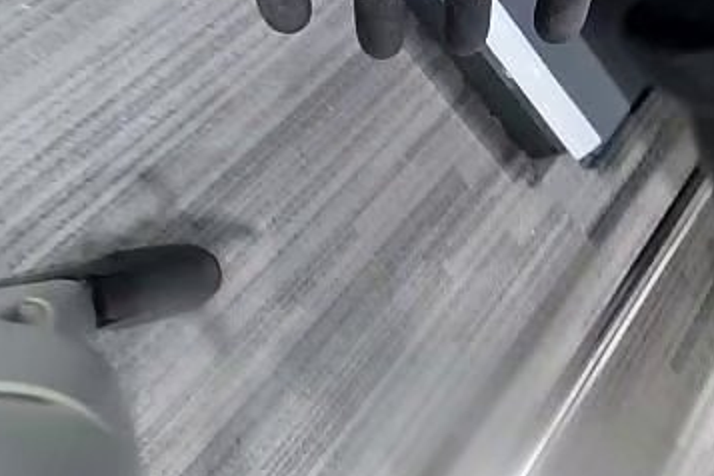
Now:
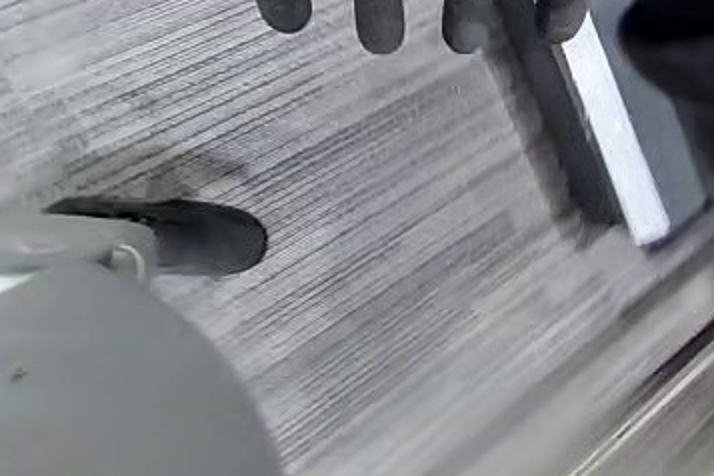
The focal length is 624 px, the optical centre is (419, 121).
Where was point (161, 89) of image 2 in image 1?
[65, 146]
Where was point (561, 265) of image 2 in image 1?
[517, 205]
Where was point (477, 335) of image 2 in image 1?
[455, 295]
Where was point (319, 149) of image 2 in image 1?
[246, 160]
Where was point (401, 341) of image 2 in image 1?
[382, 322]
